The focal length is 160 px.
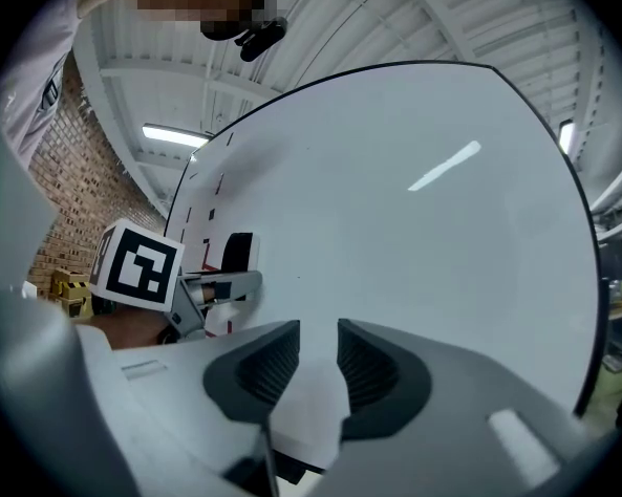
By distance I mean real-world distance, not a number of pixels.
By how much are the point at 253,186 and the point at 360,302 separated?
30.1cm

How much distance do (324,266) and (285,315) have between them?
9.2cm

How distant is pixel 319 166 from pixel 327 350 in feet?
0.920

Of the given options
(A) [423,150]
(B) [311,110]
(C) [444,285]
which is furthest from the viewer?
(B) [311,110]

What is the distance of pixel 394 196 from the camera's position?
0.187 meters

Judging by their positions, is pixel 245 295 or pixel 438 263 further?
pixel 245 295

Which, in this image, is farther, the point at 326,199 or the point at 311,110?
the point at 311,110

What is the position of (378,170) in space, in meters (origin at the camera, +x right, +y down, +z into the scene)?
(0.097, -0.113, 0.203)

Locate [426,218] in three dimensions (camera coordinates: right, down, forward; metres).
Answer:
(0.141, -0.036, 0.165)

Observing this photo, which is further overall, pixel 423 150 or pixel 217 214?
pixel 217 214

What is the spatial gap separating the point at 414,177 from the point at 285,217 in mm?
204

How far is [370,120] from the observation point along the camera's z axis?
225 mm

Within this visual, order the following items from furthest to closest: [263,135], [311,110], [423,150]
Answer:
[263,135]
[311,110]
[423,150]

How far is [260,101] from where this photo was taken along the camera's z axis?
45.35 inches

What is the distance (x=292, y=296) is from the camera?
223 millimetres

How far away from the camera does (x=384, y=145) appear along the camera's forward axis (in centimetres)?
20.6

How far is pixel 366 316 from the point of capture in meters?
0.175

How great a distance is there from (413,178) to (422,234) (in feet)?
0.260

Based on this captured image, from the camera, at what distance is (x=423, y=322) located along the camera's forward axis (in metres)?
0.146

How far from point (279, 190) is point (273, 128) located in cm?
21.5

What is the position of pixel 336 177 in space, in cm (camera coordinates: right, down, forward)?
(3.9, -11.0, 23.1)

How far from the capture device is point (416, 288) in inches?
6.17

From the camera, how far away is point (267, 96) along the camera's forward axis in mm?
1142
